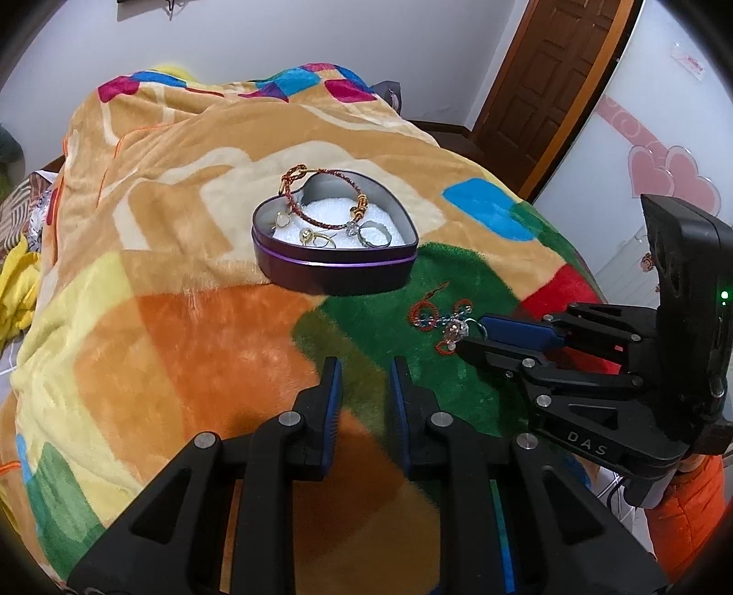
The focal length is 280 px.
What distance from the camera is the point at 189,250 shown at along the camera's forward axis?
166 millimetres

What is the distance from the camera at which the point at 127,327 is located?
0.097 meters

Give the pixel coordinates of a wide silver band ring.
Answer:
(374,235)

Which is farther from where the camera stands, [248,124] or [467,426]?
[248,124]

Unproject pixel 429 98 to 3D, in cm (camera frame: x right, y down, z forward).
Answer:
(41.9, -133.0, 153.7)

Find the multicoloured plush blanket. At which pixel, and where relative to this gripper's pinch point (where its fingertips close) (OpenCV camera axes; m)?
[183, 338], offset (-0.085, -0.014, -0.021)

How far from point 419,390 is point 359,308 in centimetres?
7.9

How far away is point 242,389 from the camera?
0.324 feet

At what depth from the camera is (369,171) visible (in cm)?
25.6

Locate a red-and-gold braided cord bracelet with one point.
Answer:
[320,201]

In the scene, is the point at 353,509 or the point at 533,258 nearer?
the point at 353,509

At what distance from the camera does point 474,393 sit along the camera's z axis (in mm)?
142

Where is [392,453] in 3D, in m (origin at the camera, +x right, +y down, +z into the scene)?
(0.012, 0.071, 0.112)

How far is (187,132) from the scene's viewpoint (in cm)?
22.3

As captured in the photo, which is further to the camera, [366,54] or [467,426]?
[366,54]

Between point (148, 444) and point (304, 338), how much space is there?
0.307 ft

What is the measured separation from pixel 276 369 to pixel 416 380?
0.073 meters

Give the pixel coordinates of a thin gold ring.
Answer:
(320, 240)

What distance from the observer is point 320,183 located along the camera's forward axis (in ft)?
0.646

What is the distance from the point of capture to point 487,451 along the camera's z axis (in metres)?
0.065

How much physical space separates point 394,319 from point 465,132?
2316 millimetres
